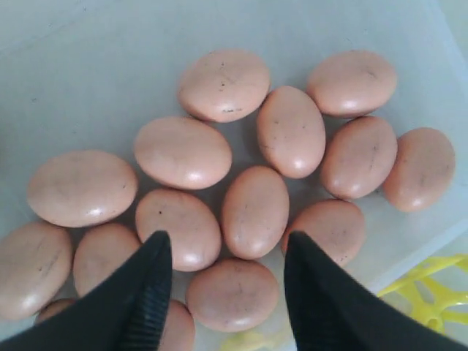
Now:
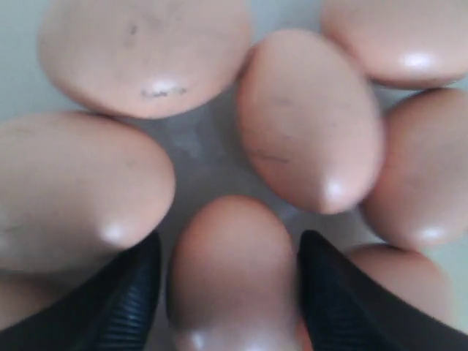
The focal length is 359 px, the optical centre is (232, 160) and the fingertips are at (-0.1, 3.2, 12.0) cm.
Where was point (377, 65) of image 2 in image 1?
[330, 107]
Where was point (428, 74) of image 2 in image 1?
[355, 110]
